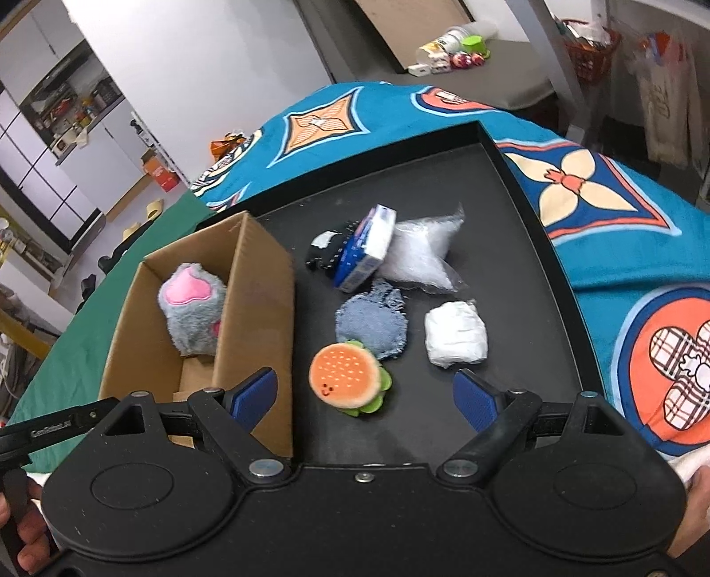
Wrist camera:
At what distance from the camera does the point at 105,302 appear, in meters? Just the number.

0.513

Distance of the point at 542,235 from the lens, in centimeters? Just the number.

23.7

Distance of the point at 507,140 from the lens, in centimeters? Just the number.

33.6

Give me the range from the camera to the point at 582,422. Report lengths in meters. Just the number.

0.067

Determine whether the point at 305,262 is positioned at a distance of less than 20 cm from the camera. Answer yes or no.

no

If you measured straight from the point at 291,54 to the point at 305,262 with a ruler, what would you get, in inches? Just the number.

60.8

